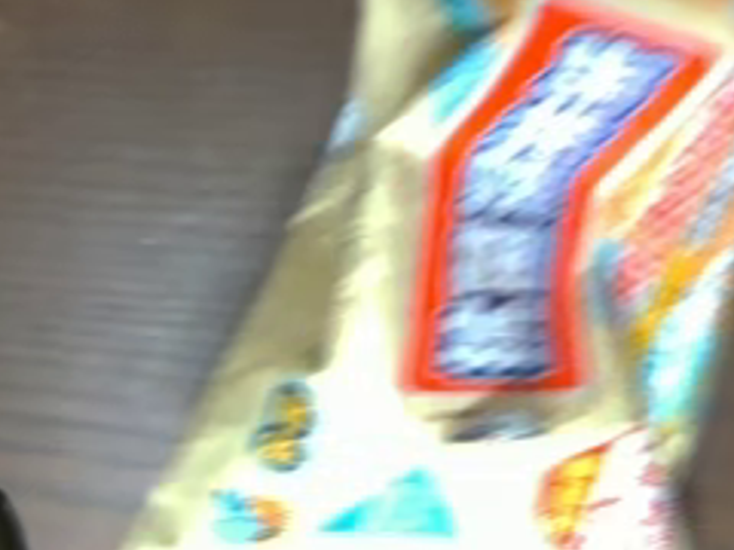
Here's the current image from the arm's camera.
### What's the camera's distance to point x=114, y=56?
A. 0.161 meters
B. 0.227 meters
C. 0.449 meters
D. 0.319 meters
B.

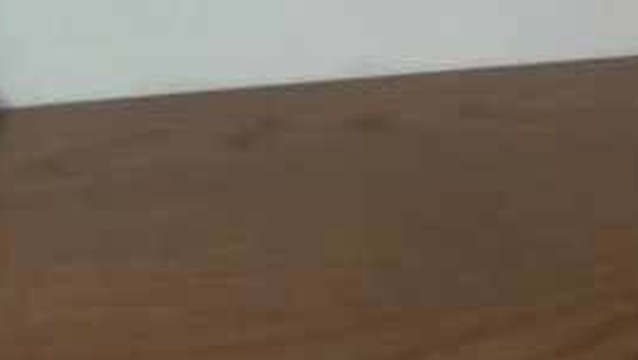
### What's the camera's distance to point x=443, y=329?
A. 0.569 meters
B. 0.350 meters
B.

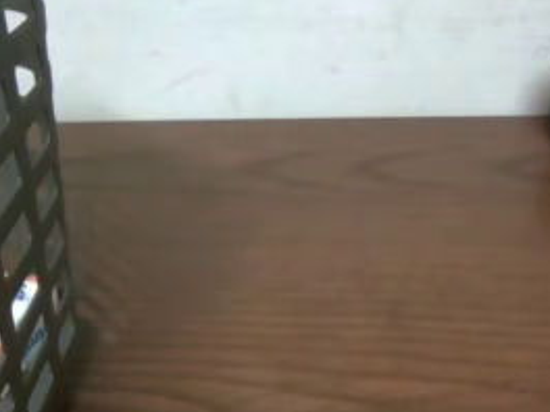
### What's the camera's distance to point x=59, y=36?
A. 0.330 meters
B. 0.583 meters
B.

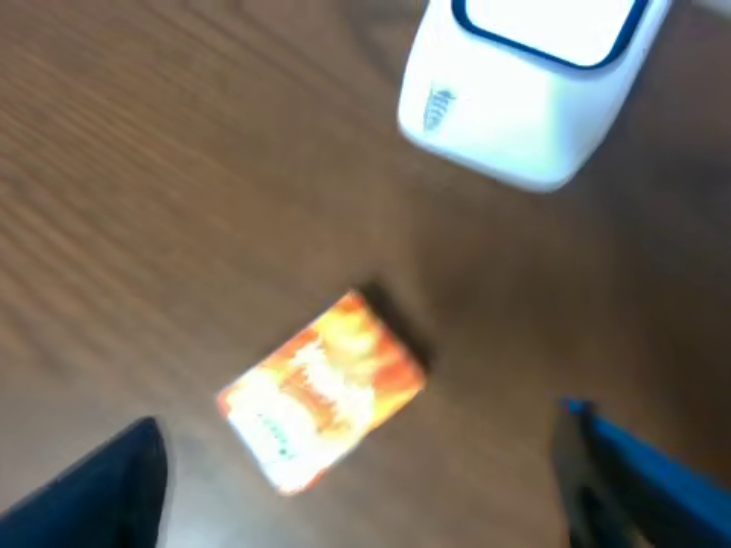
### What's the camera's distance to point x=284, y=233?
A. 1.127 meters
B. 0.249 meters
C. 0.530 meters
B.

